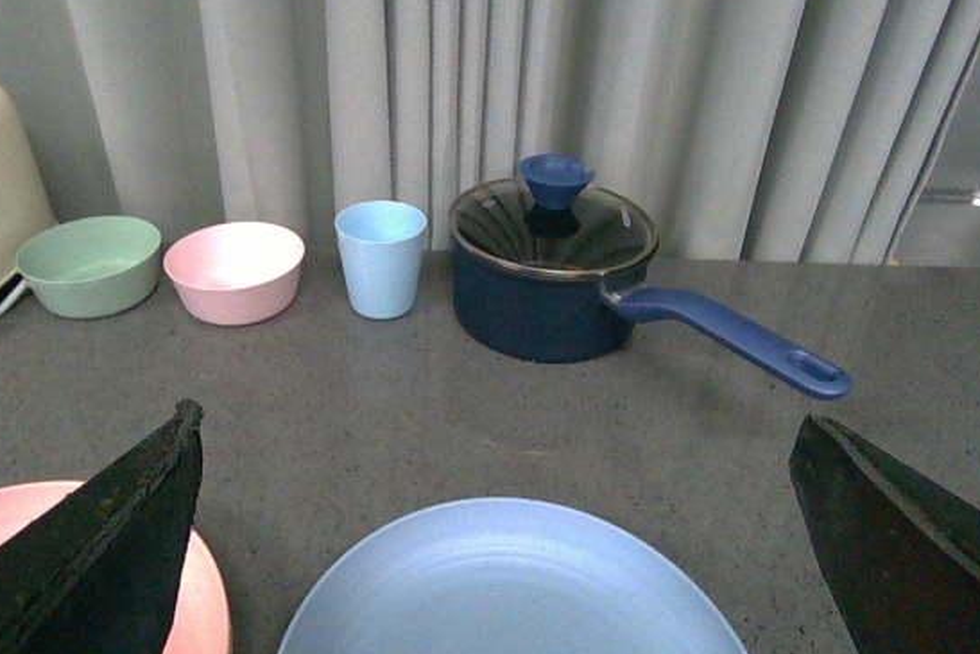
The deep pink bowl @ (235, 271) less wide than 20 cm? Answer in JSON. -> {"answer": true}
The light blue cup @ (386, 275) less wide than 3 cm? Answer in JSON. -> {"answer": false}
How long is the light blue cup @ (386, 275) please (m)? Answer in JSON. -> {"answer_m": 0.105}
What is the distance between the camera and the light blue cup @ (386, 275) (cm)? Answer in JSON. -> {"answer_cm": 58.1}
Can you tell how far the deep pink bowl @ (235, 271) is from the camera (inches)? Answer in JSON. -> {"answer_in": 25.7}
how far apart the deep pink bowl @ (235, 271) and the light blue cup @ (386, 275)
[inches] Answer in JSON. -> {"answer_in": 6.2}
